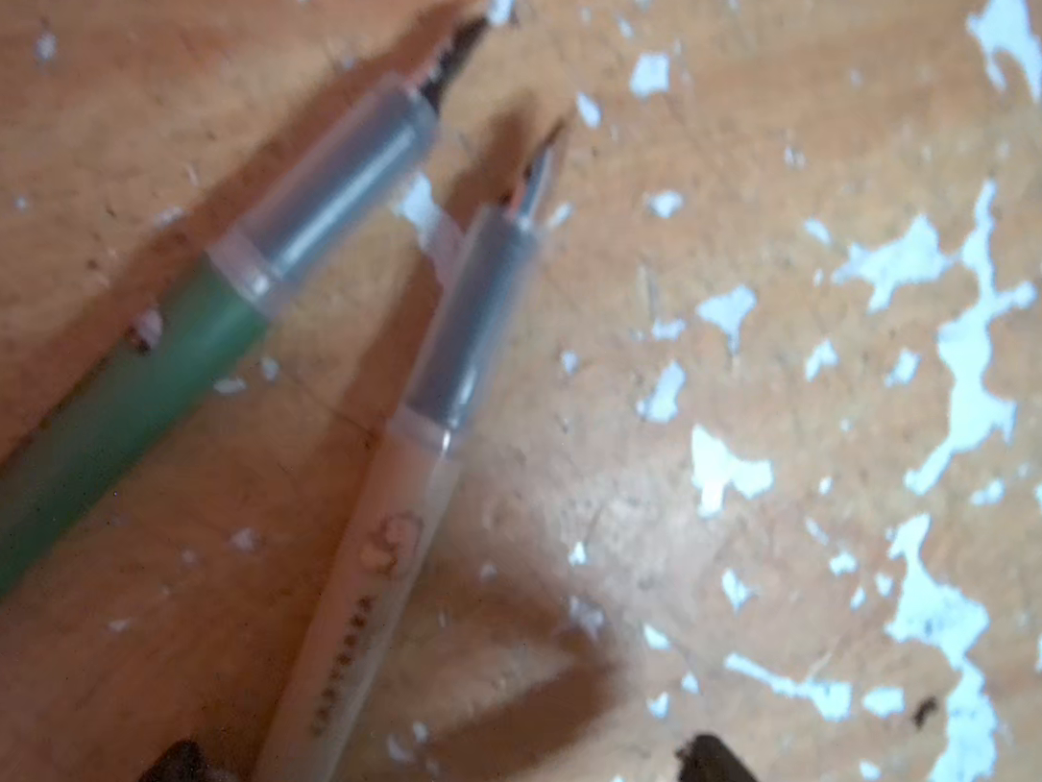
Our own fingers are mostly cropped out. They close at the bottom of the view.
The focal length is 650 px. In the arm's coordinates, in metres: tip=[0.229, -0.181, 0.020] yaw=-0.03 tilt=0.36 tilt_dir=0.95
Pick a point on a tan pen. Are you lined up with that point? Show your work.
Tan pen: pixel (357, 589)
Where the gripper would land: (417, 733)
Gap right in the picture ≈ -0.010 m
Gap up in the picture ≈ 0.028 m
Picture right, in the arm's axes = (cos(yaw), sin(yaw)) = (cos(-0.03), sin(-0.03)) = (1.000, -0.030)
Picture up, in the arm's axes = (-sin(yaw), cos(yaw)) = (0.030, 1.000)
Move = gap right × picture right + gap up × picture up = -0.010 × (1.000, -0.030) + 0.028 × (0.030, 1.000) = (-0.009, 0.028) m
New position = tip + move = (0.229, -0.181) + (-0.009, 0.028) = (0.220, -0.153) m
Distance to move = √((-0.009)² + 0.028²) = 0.029 m
Lined up (within 0.02 m)? 0.029 ≥ 0.02, so no
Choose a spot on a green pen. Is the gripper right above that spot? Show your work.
Green pen: pixel (58, 489)
Where the gripper would land: (417, 733)
Gap right in the picture ≈ -0.046 m
Gap up in the picture ≈ 0.044 m
Picture right, in the arm's axes = (cos(yaw), sin(yaw)) = (cos(-0.03), sin(-0.03)) = (1.000, -0.030)
Picture up, in the arm's axes = (-sin(yaw), cos(yaw)) = (0.030, 1.000)
Move = gap right × picture right + gap up × picture up = -0.046 × (1.000, -0.030) + 0.044 × (0.030, 1.000) = (-0.045, 0.045) m
New position = tip + move = (0.229, -0.181) + (-0.045, 0.045) = (0.184, -0.136) m
Distance to move = √((-0.045)² + 0.045²) = 0.064 m
Lined up (within 0.02 m)? 0.064 ≥ 0.02, so no
